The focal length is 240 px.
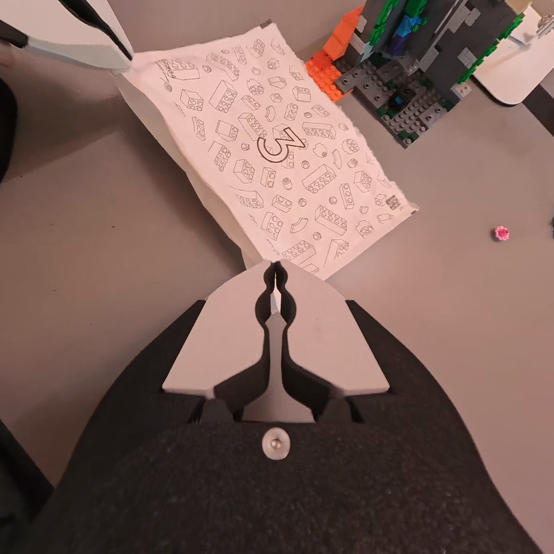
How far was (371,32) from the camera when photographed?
0.694 feet

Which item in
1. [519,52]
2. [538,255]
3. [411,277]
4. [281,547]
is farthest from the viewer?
[519,52]

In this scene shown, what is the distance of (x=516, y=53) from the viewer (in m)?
0.29

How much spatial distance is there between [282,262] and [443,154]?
0.799 ft

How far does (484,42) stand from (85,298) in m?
0.39

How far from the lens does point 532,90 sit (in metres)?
0.29

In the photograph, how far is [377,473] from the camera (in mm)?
45

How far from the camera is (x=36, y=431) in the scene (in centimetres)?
14.9

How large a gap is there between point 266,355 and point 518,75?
0.45 meters

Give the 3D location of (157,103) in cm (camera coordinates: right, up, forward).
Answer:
(-8.1, 11.8, 16.1)

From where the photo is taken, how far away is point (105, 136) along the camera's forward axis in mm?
190

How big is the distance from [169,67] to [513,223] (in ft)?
1.15

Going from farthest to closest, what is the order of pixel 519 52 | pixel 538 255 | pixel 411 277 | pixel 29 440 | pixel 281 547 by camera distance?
pixel 519 52 > pixel 538 255 > pixel 411 277 > pixel 29 440 > pixel 281 547

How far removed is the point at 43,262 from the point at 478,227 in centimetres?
37.7

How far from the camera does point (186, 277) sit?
0.597 ft

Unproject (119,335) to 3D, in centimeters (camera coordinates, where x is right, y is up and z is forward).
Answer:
(-11.1, -4.2, 16.7)

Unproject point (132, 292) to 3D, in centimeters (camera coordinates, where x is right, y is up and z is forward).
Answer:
(-10.7, -1.1, 17.3)

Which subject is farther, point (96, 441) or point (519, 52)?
point (519, 52)

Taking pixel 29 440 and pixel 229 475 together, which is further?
pixel 29 440

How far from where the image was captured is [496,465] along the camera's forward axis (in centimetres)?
19.7

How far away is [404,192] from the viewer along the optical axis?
0.755 ft

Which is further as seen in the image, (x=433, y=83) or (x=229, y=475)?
(x=433, y=83)

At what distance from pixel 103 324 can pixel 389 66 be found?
357 millimetres
